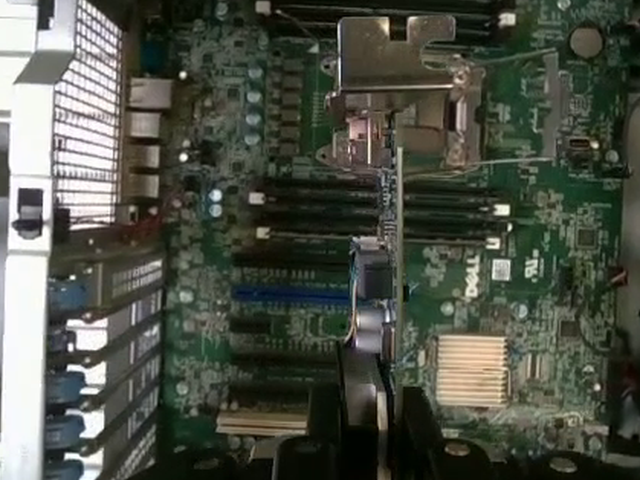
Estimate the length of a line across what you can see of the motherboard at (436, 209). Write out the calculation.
True size ≈ 28.6 cm
Edges: (161, 208), (621, 210)
Size in the image = √((621 - 161)² + (210 - 208)²) = 460 px
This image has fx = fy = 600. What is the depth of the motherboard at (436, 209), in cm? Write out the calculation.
Distance = focal length × true size / size in the image = 600 × 28.6 / 460 = 37.3 cm
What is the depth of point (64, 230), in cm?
24.4
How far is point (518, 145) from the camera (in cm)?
37.3
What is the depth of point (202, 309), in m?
0.379
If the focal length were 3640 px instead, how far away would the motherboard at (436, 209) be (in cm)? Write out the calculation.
Distance = focal length × true size / size in the image = 3640 × 28.6 / 460 = 226.3 cm
